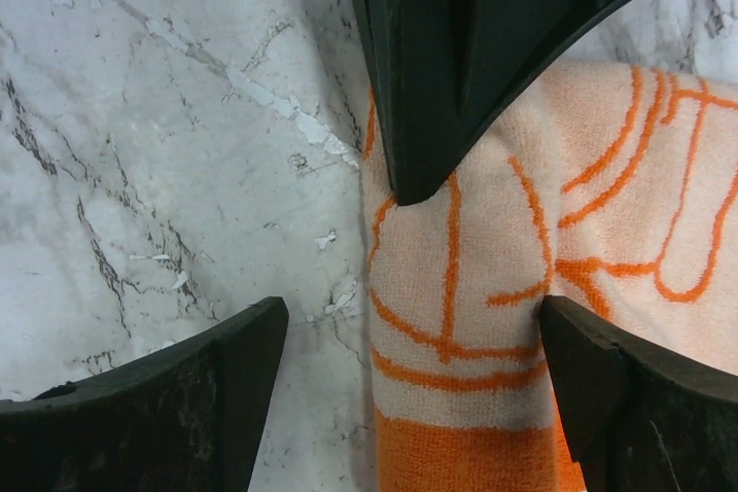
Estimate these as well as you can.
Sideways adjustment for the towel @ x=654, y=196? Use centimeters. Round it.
10 to the right
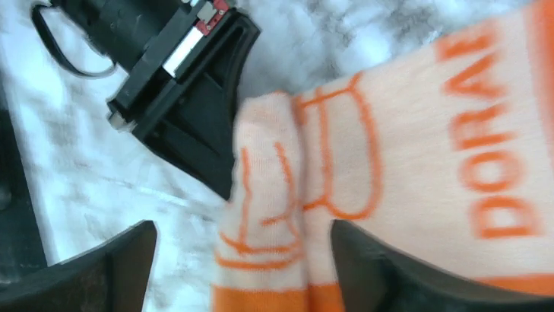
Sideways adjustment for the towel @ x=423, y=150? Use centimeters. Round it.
11 to the right
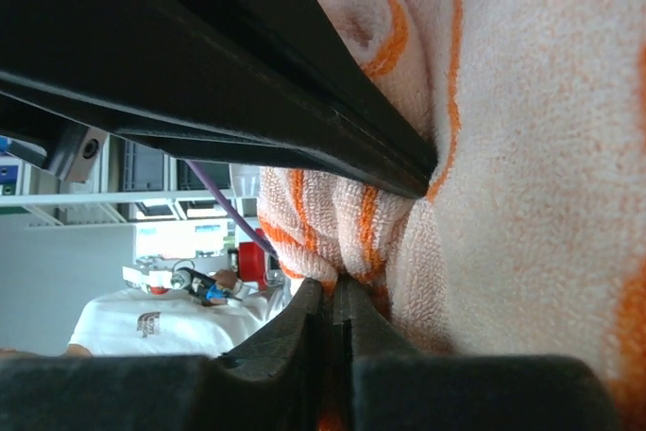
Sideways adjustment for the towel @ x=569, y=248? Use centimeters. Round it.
4 to the right
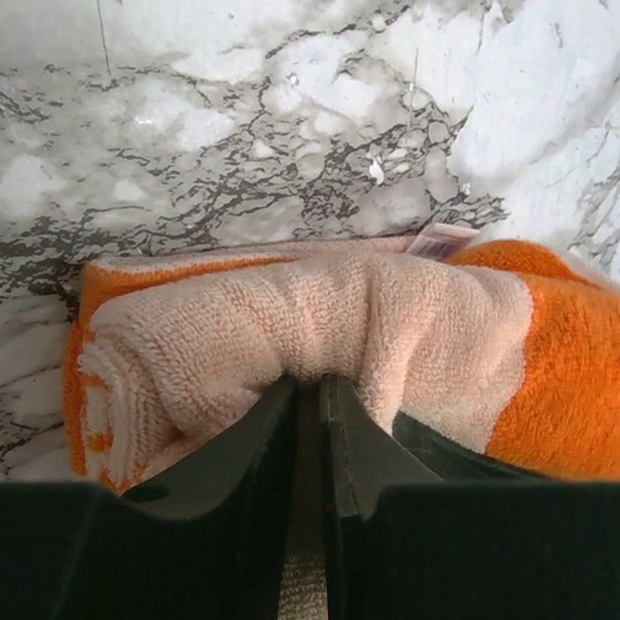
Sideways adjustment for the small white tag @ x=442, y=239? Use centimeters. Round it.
5 to the right
